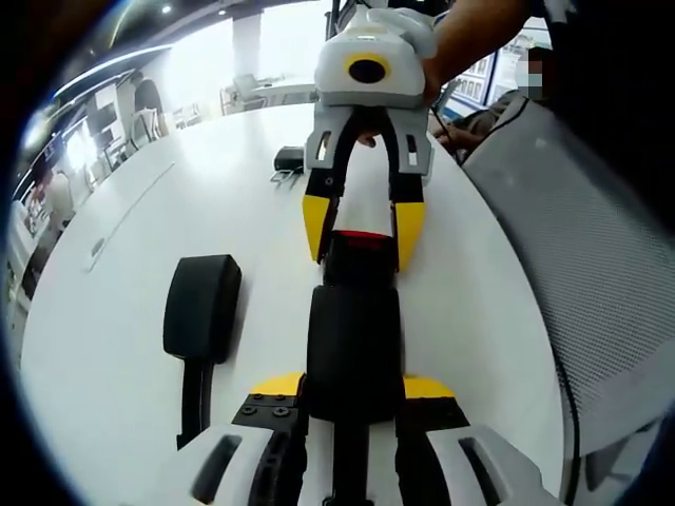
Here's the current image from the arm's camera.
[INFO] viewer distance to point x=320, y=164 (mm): 151
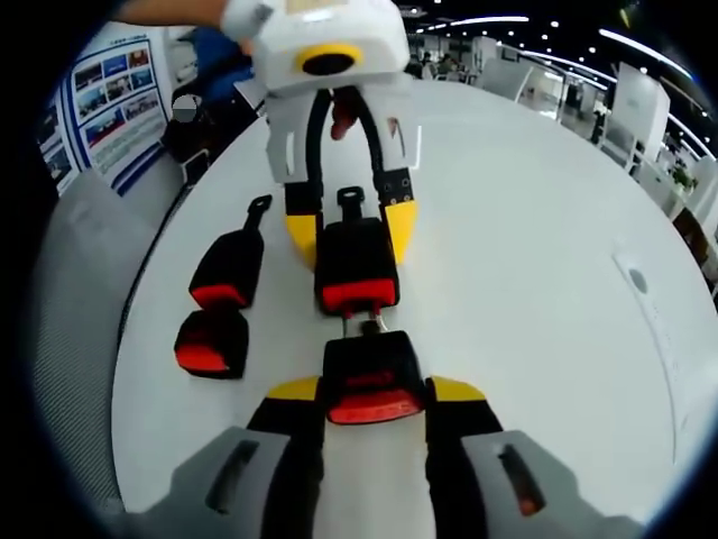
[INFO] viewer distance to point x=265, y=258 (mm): 195
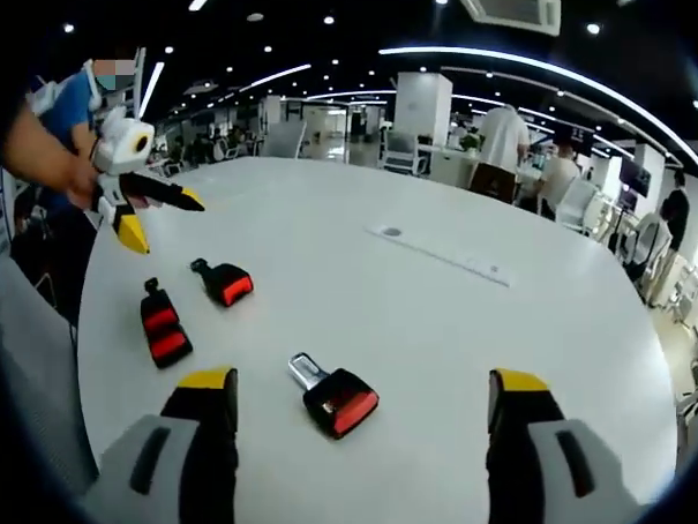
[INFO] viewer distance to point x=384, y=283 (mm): 343
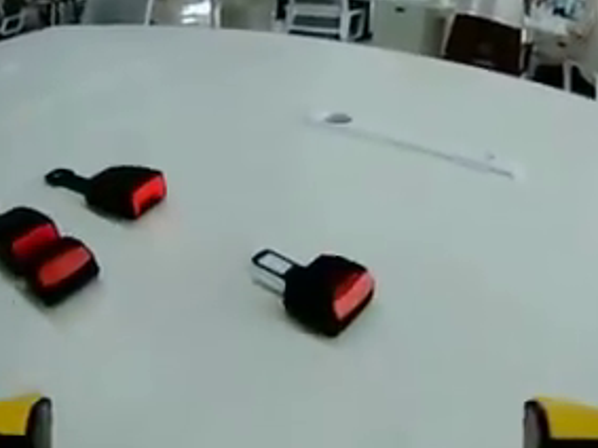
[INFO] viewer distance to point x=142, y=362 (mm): 251
